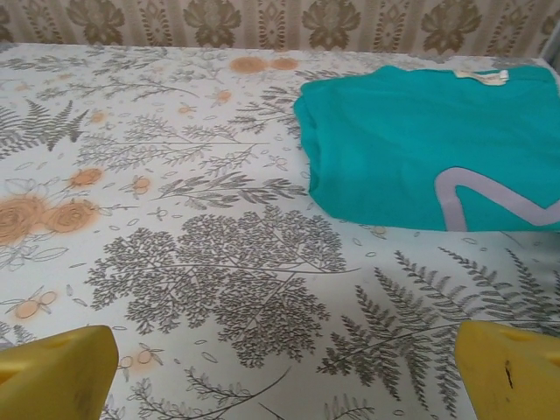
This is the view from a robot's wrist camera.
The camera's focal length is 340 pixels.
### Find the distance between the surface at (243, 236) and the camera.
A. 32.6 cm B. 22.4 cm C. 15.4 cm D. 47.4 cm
B

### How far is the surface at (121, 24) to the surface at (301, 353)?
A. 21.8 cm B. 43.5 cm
B

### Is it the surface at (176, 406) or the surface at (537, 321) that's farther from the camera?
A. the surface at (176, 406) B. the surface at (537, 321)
B

